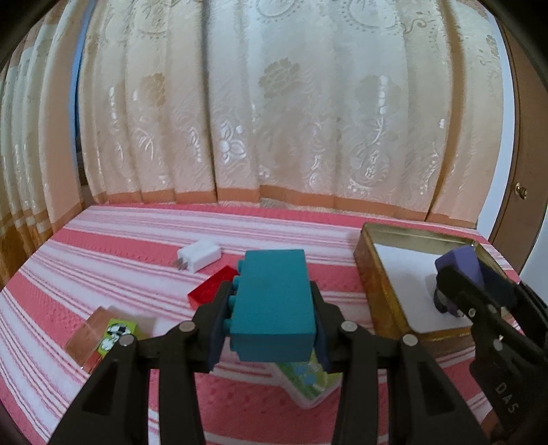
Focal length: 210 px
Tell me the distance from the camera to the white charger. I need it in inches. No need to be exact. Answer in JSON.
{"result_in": 10}

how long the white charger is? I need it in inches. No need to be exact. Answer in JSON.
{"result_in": 2}

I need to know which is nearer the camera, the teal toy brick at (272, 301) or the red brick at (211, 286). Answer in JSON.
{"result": "teal toy brick"}

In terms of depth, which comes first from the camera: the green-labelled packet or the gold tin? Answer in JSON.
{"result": "green-labelled packet"}

